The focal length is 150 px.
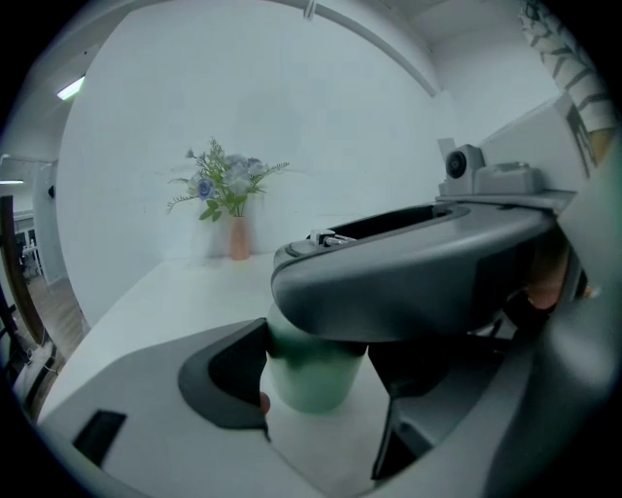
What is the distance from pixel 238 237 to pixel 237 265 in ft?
0.270

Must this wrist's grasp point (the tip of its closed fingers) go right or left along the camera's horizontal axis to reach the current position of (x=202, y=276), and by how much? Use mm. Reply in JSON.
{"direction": "left", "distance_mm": 272}

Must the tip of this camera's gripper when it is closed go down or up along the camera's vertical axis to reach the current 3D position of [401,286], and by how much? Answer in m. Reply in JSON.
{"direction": "up", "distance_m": 0.042}

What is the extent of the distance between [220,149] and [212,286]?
32.1cm

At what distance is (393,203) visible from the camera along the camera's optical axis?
27.20 inches

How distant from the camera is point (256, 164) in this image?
12.07 inches

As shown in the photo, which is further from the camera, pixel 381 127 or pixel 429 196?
pixel 429 196

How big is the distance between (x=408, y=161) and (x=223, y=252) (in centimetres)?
101.2

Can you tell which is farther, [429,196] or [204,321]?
[429,196]

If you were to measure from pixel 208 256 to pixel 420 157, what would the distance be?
1228mm

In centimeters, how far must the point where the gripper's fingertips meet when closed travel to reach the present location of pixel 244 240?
38.7

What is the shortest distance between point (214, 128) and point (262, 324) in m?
0.550

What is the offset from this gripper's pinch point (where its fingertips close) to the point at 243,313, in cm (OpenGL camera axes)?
(-12.1, -5.5, -10.5)

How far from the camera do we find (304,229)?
0.533 m

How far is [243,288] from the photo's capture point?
28.2cm

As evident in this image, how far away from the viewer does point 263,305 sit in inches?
9.47

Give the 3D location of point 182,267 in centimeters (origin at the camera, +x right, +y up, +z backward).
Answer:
(-36.0, -5.7, -32.5)

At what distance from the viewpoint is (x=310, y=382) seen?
0.239 ft

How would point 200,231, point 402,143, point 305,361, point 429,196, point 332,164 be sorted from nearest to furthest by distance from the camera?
point 305,361 → point 200,231 → point 332,164 → point 402,143 → point 429,196

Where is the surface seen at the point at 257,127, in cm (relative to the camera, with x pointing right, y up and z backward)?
(-17.9, 38.4, -37.8)

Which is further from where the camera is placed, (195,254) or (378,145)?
(378,145)

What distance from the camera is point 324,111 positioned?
1.456ft

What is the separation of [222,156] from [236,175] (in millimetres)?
73

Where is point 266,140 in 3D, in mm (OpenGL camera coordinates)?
(-149, 346, -403)

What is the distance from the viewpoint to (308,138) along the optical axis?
0.454 metres

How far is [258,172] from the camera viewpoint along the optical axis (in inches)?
12.24

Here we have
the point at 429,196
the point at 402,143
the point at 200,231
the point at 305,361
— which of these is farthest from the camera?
the point at 429,196
